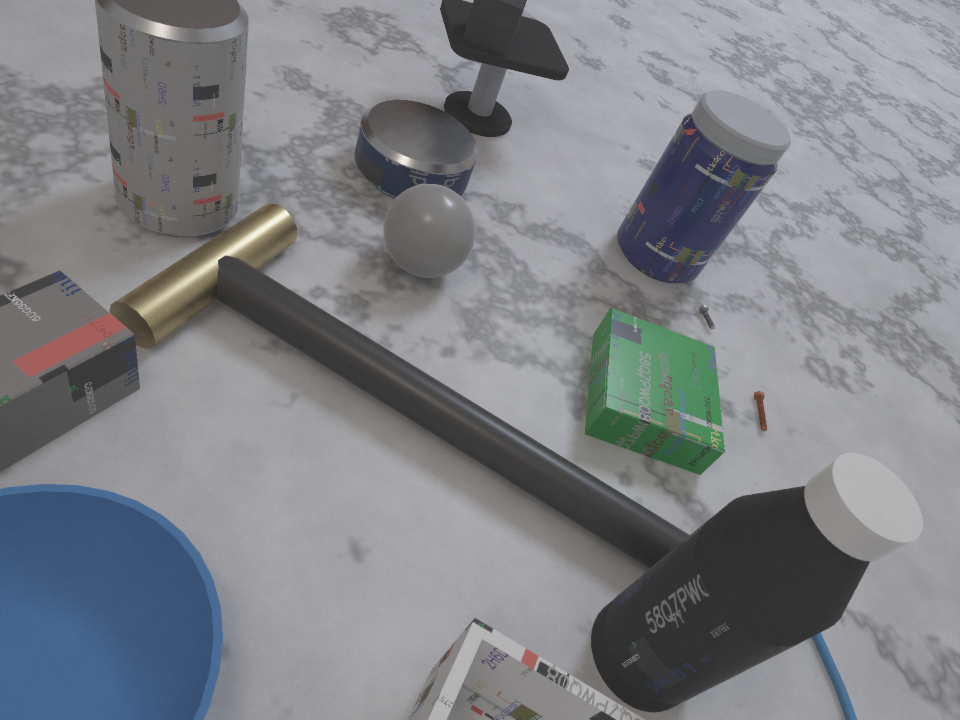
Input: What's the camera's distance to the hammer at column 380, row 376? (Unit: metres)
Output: 0.334
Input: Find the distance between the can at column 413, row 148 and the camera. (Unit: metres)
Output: 0.452
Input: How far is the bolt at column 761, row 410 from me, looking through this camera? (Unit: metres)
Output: 0.437
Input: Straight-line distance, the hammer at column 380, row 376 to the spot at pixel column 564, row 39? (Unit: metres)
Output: 0.578
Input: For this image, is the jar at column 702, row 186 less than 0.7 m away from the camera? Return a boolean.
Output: True
